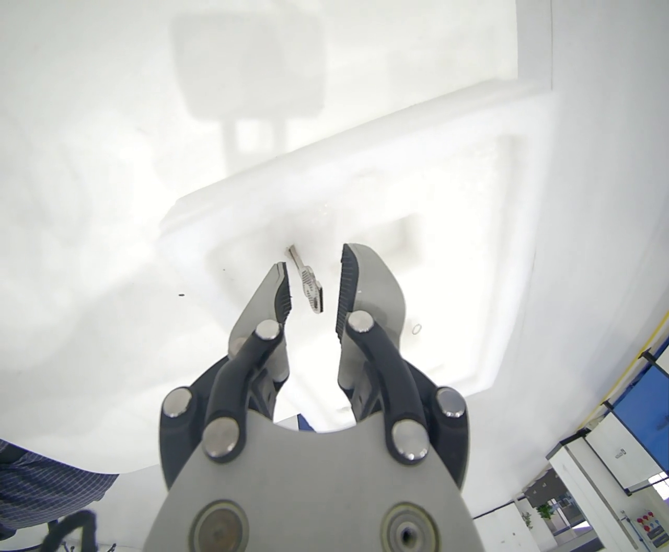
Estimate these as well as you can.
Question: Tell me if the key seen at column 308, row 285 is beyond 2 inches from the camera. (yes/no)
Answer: Yes

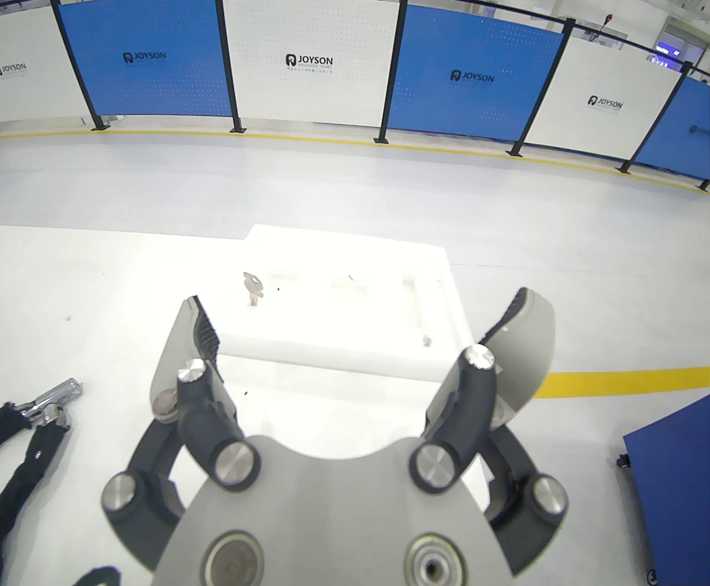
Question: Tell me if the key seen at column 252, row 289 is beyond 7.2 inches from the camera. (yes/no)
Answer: Yes

